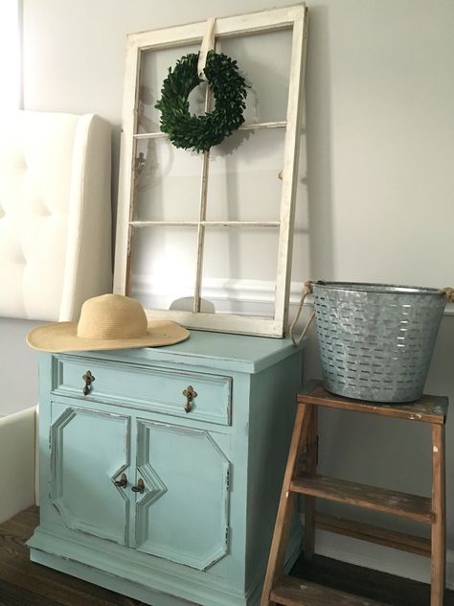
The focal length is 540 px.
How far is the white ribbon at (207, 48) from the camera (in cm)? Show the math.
Endpoints: (214, 18), (200, 78)
Actual size: about 21.9 cm
Size in pixels = sqrt((214 - 200)^2 + (78 - 18)^2) = 62 px
Depth = focal length * actual size / size in pixels = 540 * 21.9 / 62 = 190.7 cm
